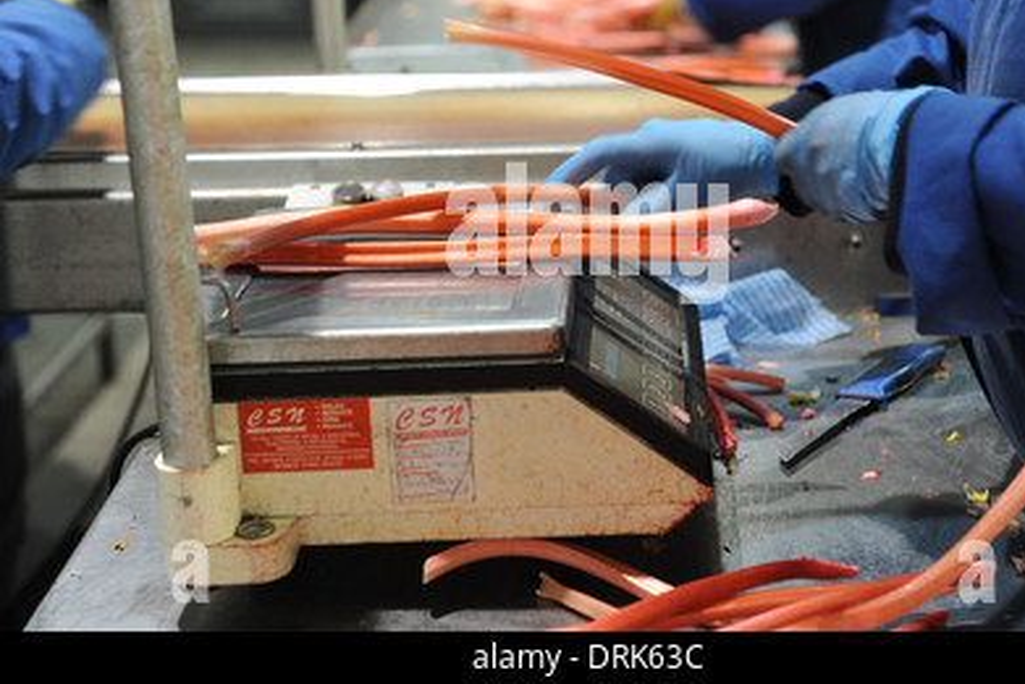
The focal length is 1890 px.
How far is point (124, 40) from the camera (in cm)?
112.1
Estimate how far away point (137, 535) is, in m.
1.363
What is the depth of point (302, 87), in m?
1.858
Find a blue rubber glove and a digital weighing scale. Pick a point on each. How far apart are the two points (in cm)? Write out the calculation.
Blue rubber glove: at (680, 163), depth ≈ 141.4 cm
Digital weighing scale: at (441, 412), depth ≈ 126.1 cm
Gap across the image ≈ 24.1 cm
Depth gap = 141.4 − 126.1 = 15.3 cm
Total distance = √(gap across the image² + depth gap²) = √(24.1² + 15.3²) = 28.5 cm
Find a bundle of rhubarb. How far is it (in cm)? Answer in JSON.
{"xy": [769, 580], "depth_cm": 128.9}
